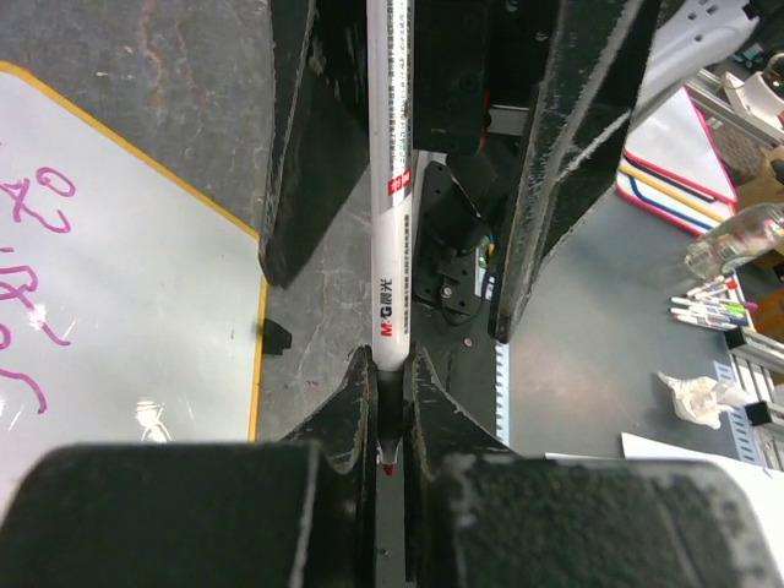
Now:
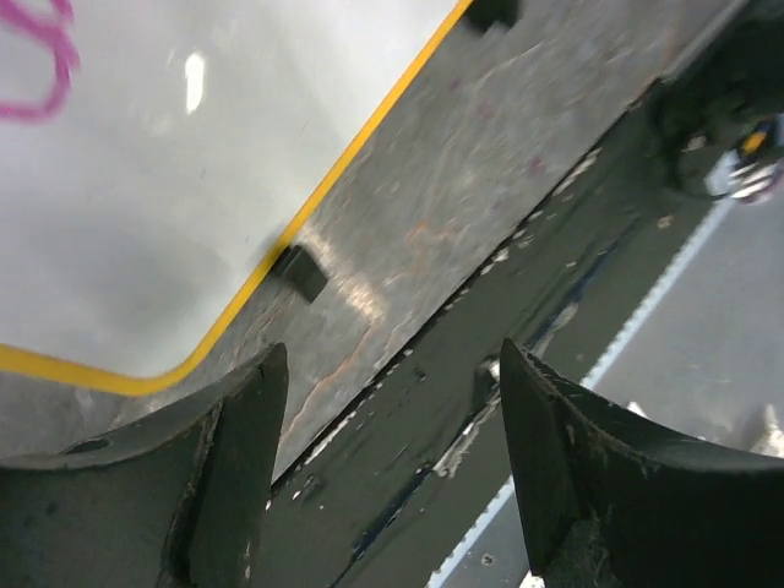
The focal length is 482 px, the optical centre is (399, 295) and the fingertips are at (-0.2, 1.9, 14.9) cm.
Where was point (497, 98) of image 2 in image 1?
[314, 371]
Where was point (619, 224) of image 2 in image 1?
[442, 365]
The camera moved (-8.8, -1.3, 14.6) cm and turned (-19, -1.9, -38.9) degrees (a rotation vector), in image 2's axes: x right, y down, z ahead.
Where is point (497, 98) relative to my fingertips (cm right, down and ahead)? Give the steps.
In image 1: (314, 371)
Lens distortion: small
Corrected for the turn = (314, 371) rotated by (19, 1.9, 38.9) degrees = (352, 155)
Disparity in x = 352 - 497 = -145 px
Pixels from centre = 352 - 399 = -47 px
Depth = (focal length * move right - pixels from centre * move ahead) / disparity = (482 * (-8.8) - (-47) * 14.6) / (-145) = (-4241.6 - (-686.2)) / (-145) = -3555.4 / (-145) = 24.5 cm
Right of the camera = (x - centre x) * depth / focal length = (497 - 399) * 24.5 / 482 = 5.0 cm
Down from the camera = (y - centre y) * depth / focal length = (98 - 295) * 24.5 / 482 = -10.0 cm
From the fingertips = (right, down, depth) - fingertips = (5.0, -10.0, 24.5) - (-0.2, 1.9, 14.9) = (5.2, -11.9, 9.6) cm
Between the fingers? no
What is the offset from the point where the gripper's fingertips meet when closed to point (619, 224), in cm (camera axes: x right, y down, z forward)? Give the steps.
In image 1: (442, 365)
Lens distortion: small
Corrected for the turn = (442, 365) rotated by (19, 1.9, 38.9) degrees = (456, 233)
Disparity in x = 456 - 619 = -163 px
Pixels from centre = 456 - 399 = 57 px
Depth = (focal length * move right - pixels from centre * move ahead) / disparity = (482 * (-8.8) - 57 * 14.6) / (-163) = (-4241.6 - 832.2) / (-163) = -5073.8 / (-163) = 31.1 cm
Right of the camera = (x - centre x) * depth / focal length = (619 - 399) * 31.1 / 482 = 14.2 cm
Down from the camera = (y - centre y) * depth / focal length = (224 - 295) * 31.1 / 482 = -4.6 cm
From the fingertips = (right, down, depth) - fingertips = (14.2, -4.6, 31.1) - (-0.2, 1.9, 14.9) = (14.4, -6.5, 16.2) cm
Between the fingers? no
